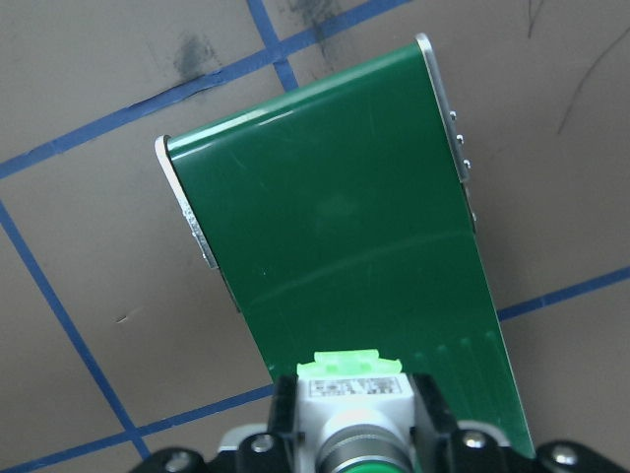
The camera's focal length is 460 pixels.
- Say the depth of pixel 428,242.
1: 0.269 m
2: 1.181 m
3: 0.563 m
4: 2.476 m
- 1
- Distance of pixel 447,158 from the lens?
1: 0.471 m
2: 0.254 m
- 2
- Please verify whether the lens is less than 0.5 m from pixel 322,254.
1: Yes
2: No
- 1
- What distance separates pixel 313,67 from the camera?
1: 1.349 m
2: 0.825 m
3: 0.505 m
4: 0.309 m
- 4
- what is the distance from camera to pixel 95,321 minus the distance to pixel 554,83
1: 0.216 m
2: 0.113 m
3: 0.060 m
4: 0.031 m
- 3
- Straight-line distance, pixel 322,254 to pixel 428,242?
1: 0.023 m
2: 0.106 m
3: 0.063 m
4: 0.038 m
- 3
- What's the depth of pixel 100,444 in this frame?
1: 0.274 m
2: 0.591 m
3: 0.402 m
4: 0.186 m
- 3
